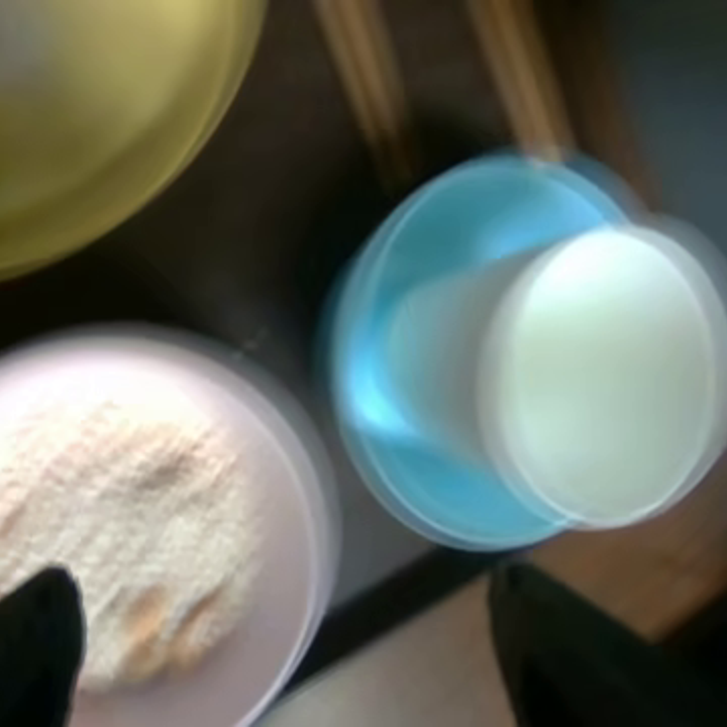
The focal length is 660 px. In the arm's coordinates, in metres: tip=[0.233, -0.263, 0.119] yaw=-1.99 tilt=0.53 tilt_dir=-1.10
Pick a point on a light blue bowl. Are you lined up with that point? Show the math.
Light blue bowl: pixel (509, 202)
Going straight down, the gripper lands at: (149, 459)
Gap right in the picture: about 0.108 m
Gap up in the picture: about 0.079 m
Picture right, in the arm's axes = (cos(yaw), sin(yaw)) = (cos(-1.99), sin(-1.99)) = (-0.407, -0.913)
Picture up, in the arm's axes = (-sin(yaw), cos(yaw)) = (0.913, -0.407)
Move = gap right * picture right + gap up * picture up = 0.108 * (-0.407, -0.913) + 0.079 * (0.913, -0.407) = (0.028, -0.131) m
New position = tip + move = (0.233, -0.263) + (0.028, -0.131) = (0.261, -0.394) m
Distance to move = sqrt(0.028^2 + (-0.131)^2) = 0.134 m
Lined up (within 0.02 m)? 0.134 >= 0.02, so no
